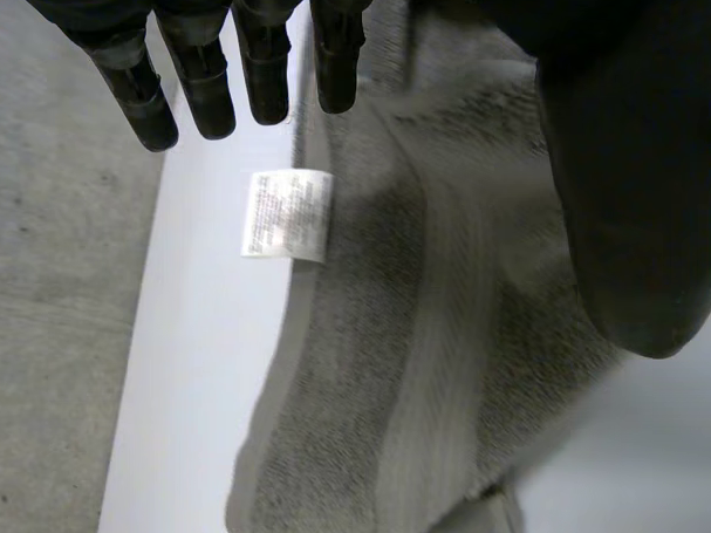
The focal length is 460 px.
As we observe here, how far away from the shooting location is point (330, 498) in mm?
187

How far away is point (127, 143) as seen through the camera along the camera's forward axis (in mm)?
714

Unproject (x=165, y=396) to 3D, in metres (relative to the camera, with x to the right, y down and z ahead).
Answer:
(-0.202, 0.138, 0.485)

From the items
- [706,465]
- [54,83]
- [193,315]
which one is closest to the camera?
[706,465]

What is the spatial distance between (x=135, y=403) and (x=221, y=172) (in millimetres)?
298

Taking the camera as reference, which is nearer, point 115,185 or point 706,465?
point 706,465

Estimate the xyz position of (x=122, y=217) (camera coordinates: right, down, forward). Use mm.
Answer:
(-344, -73, 674)

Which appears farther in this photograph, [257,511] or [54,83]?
[54,83]

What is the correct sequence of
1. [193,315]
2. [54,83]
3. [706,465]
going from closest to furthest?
[706,465]
[193,315]
[54,83]

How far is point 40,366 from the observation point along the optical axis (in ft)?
1.802

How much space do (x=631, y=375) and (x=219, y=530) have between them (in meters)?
0.309

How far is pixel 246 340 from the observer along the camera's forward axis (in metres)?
0.385

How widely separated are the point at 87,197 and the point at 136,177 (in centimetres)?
8.3

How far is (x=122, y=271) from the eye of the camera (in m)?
0.651

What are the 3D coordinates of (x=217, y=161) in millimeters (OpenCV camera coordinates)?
(-172, -131, 571)

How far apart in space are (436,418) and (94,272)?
592 mm

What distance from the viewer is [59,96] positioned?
663mm

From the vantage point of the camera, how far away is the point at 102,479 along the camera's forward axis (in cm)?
55.6

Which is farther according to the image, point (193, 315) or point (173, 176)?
point (173, 176)

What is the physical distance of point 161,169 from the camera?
739mm

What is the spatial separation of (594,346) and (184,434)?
38.3cm

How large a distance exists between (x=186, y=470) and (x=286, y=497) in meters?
0.259

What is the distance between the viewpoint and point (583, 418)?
173 mm
